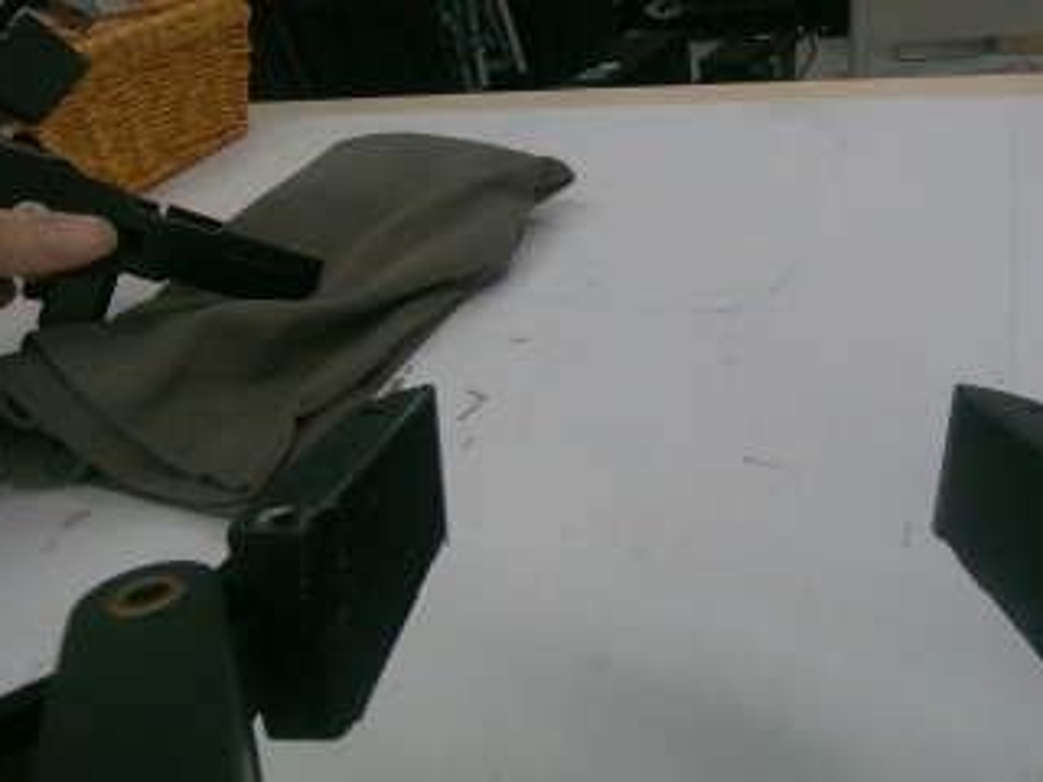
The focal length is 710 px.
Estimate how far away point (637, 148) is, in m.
0.37
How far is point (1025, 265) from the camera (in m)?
0.24
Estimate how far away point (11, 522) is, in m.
0.23
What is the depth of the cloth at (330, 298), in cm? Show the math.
Physical size ≈ 23.5 cm
Edges: (26, 485), (557, 160)
Apparent size = sqrt((557 - 26)^2 + (485 - 160)^2) = 623 px
Depth = focal length * physical size / apparent size = 710 * 23.5 / 623 = 26.8 cm
